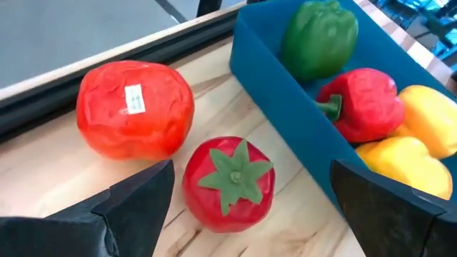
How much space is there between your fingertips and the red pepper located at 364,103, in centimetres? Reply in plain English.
The distance separating the red pepper located at 364,103 from the fingertips is 15.3 centimetres.
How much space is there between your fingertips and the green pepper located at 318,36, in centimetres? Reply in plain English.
The distance separating the green pepper located at 318,36 from the fingertips is 18.7 centimetres.
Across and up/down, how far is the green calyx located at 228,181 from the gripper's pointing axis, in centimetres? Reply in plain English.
In the gripper frame, pointing the fingers straight at the green calyx located at 228,181 calls for a shift of 1.1 centimetres left and 2.3 centimetres down.
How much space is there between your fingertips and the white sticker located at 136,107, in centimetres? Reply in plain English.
The distance separating the white sticker located at 136,107 from the fingertips is 8.6 centimetres.
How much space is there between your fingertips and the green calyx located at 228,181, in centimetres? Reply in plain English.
The distance separating the green calyx located at 228,181 from the fingertips is 3.7 centimetres.
